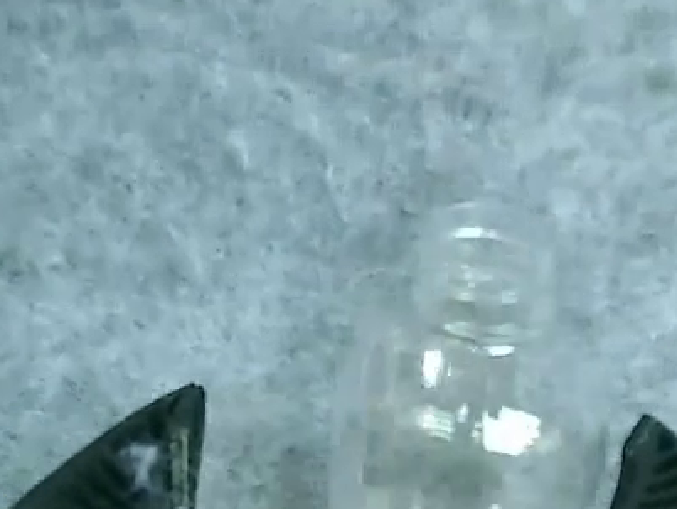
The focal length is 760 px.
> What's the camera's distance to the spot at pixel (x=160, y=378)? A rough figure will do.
About 14 centimetres
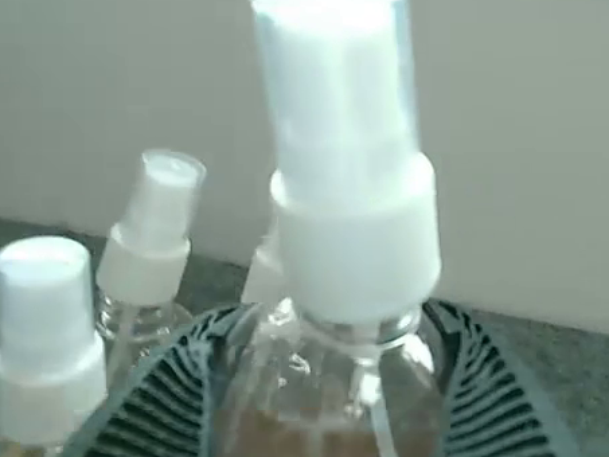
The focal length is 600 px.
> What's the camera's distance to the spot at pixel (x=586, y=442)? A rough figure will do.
About 29 centimetres
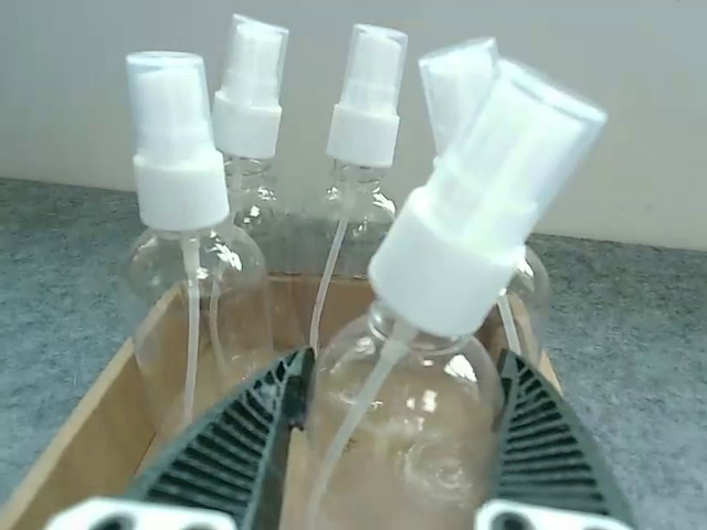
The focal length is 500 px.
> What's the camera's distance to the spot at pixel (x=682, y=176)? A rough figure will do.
About 35 centimetres
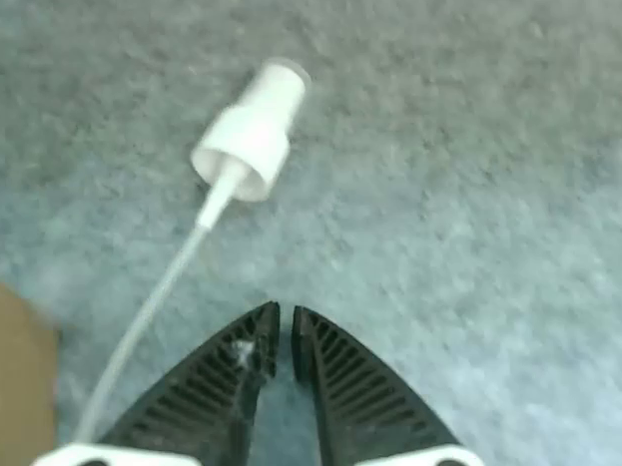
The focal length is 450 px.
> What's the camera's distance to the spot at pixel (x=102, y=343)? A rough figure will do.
About 12 centimetres
